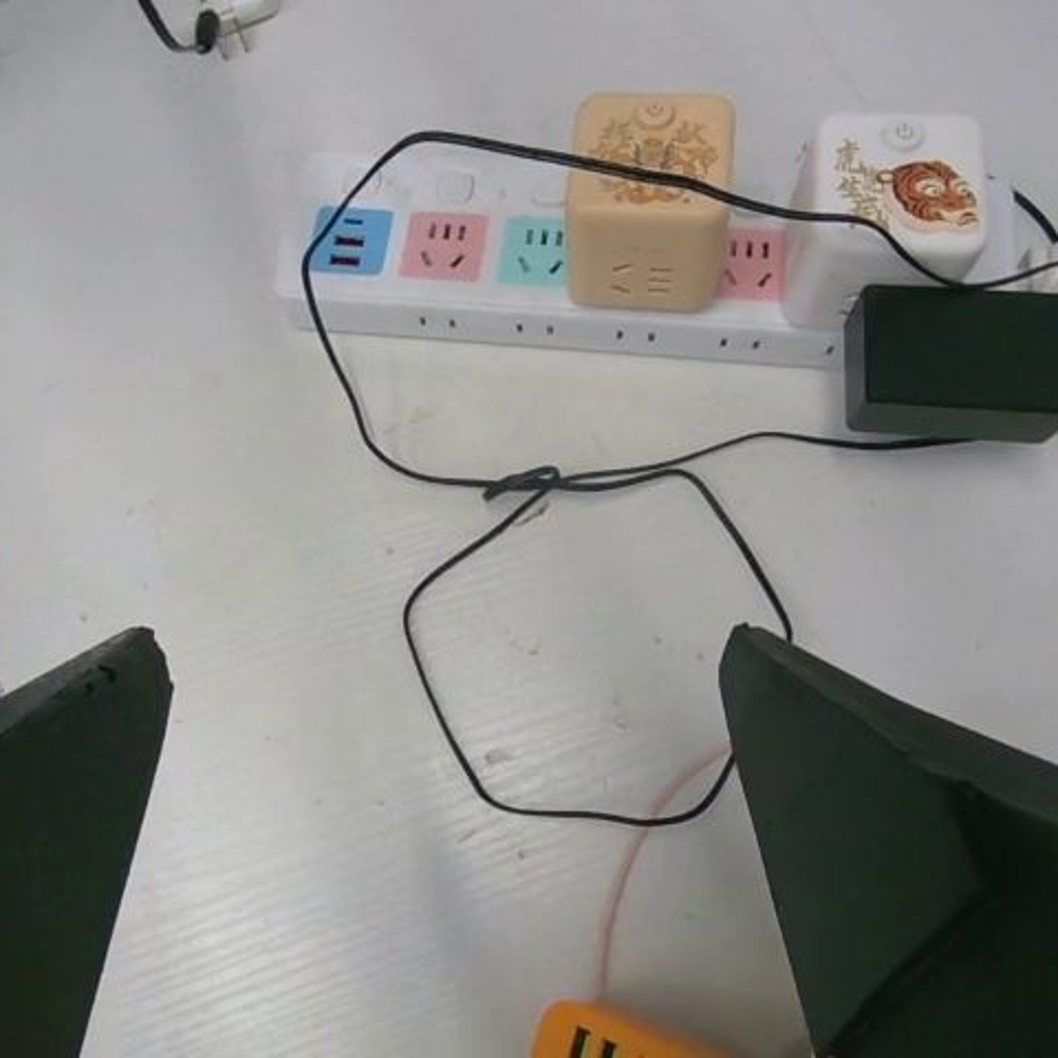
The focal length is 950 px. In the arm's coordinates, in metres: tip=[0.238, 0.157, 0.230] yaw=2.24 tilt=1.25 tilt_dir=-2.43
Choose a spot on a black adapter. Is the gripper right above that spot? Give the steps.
Black adapter: pixel (968, 360)
Where the gripper would land: (527, 794)
Gap right in the image ~ 0.157 m
Gap up in the image ~ 0.134 m
Image right, in the arm's axes = (cos(yaw), sin(yaw)) = (cos(2.24), sin(2.24)) = (-0.620, 0.784)
Image up, in the arm's axes = (-sin(yaw), cos(yaw)) = (-0.784, -0.620)
Move = gap right * image right + gap up * image up = 0.157 * (-0.620, 0.784) + 0.134 * (-0.784, -0.620) = (-0.202, 0.040) m
Goal = tip + move = (0.238, 0.157) + (-0.202, 0.040) = (0.036, 0.197) m
Length of the move = sqrt((-0.202)**2 + 0.040**2) = 0.206 m
Lined up (within 0.02 m)? 0.206 >= 0.02, so no
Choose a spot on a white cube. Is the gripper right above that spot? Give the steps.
White cube: pixel (898, 173)
Where the gripper would land: (527, 794)
Gap right in the image ~ 0.136 m
Gap up in the image ~ 0.192 m
Image right, in the arm's axes = (cos(yaw), sin(yaw)) = (cos(2.24), sin(2.24)) = (-0.620, 0.784)
Image up, in the arm's axes = (-sin(yaw), cos(yaw)) = (-0.784, -0.620)
Move = gap right * image right + gap up * image up = 0.136 * (-0.620, 0.784) + 0.192 * (-0.784, -0.620) = (-0.235, -0.012) m
Goal = tip + move = (0.238, 0.157) + (-0.235, -0.012) = (0.003, 0.145) m
Length of the move = sqrt((-0.235)**2 + (-0.012)**2) = 0.235 m
Lined up (within 0.02 m)? 0.235 >= 0.02, so no
